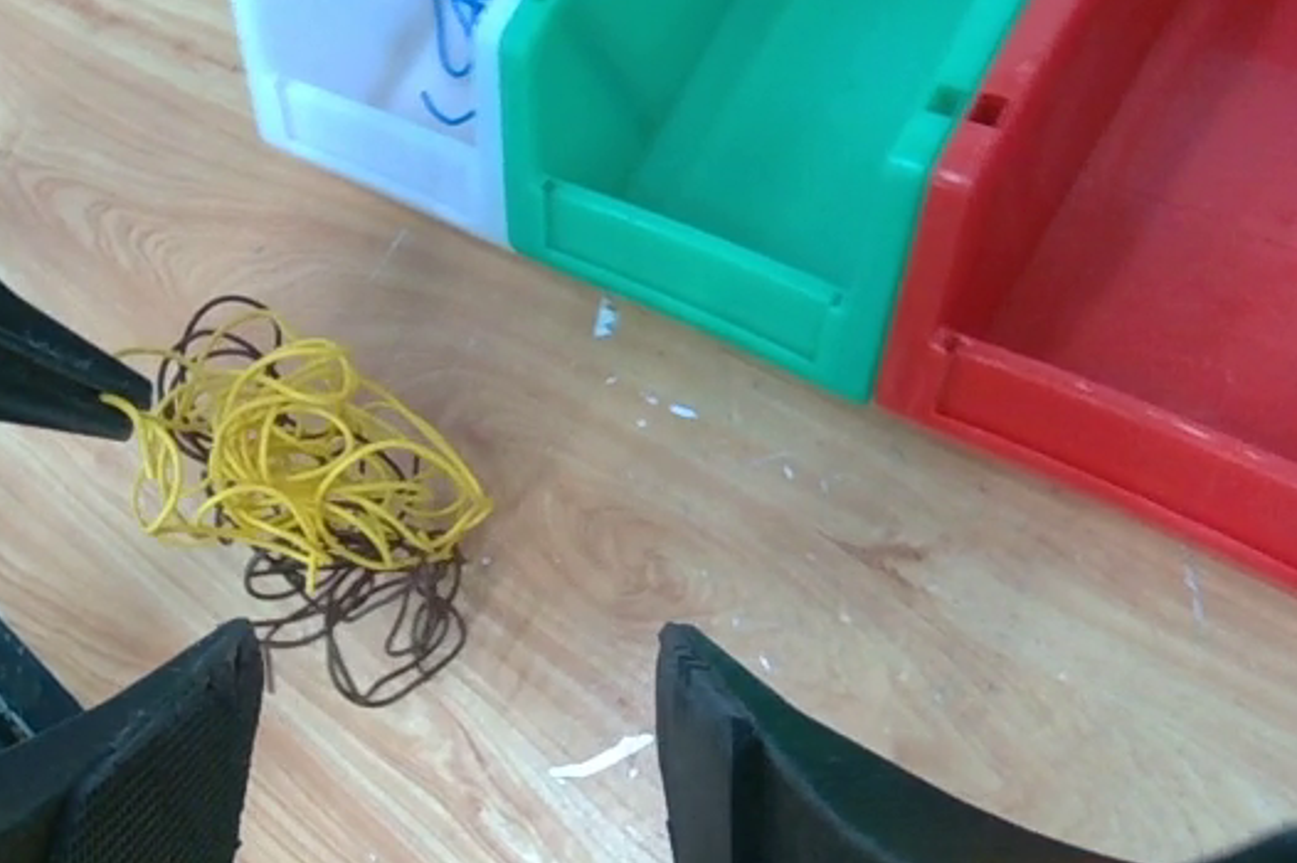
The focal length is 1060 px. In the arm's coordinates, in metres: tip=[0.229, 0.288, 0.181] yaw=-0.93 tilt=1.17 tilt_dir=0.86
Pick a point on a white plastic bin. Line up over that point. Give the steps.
White plastic bin: pixel (334, 23)
Going straight down, the gripper lands at: (759, 717)
Offset right in the image ≈ -0.127 m
Offset up in the image ≈ 0.242 m
Image right, in the arm's axes = (cos(yaw), sin(yaw)) = (cos(-0.93), sin(-0.93)) = (0.598, -0.802)
Image up, in the arm's axes = (-sin(yaw), cos(yaw)) = (0.802, 0.598)
Move = offset right × image right + offset up × image up = -0.127 × (0.598, -0.802) + 0.242 × (0.802, 0.598) = (0.118, 0.247) m
Target = tip + move = (0.229, 0.288) + (0.118, 0.247) = (0.347, 0.535) m
Length of the move = √(0.118² + 0.247²) = 0.274 m
Lined up before moving (within 0.02 m)? 0.274 ≥ 0.02, so no
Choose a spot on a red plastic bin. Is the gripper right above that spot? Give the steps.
Red plastic bin: pixel (1229, 306)
Going straight down, the gripper lands at: (759, 717)
Offset right in the image ≈ 0.123 m
Offset up in the image ≈ 0.097 m
Image right, in the arm's axes = (cos(yaw), sin(yaw)) = (cos(-0.93), sin(-0.93)) = (0.598, -0.802)
Image up, in the arm's axes = (-sin(yaw), cos(yaw)) = (0.802, 0.598)
Move = offset right × image right + offset up × image up = 0.123 × (0.598, -0.802) + 0.097 × (0.802, 0.598) = (0.151, -0.041) m
Target = tip + move = (0.229, 0.288) + (0.151, -0.041) = (0.380, 0.247) m
Length of the move = √(0.151² + (-0.041)²) = 0.156 m
Lined up (within 0.02 m)? 0.156 ≥ 0.02, so no
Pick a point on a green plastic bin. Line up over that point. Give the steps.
Green plastic bin: pixel (740, 62)
Going straight down, the gripper lands at: (759, 717)
Offset right in the image ≈ 0.008 m
Offset up in the image ≈ 0.203 m
Image right, in the arm's axes = (cos(yaw), sin(yaw)) = (cos(-0.93), sin(-0.93)) = (0.598, -0.802)
Image up, in the arm's axes = (-sin(yaw), cos(yaw)) = (0.802, 0.598)
Move = offset right × image right + offset up × image up = 0.008 × (0.598, -0.802) + 0.203 × (0.802, 0.598) = (0.168, 0.115) m
Target = tip + move = (0.229, 0.288) + (0.168, 0.115) = (0.397, 0.403) m
Length of the move = √(0.168² + 0.115²) = 0.204 m
Lined up before moving (within 0.02 m)? 0.204 ≥ 0.02, so no
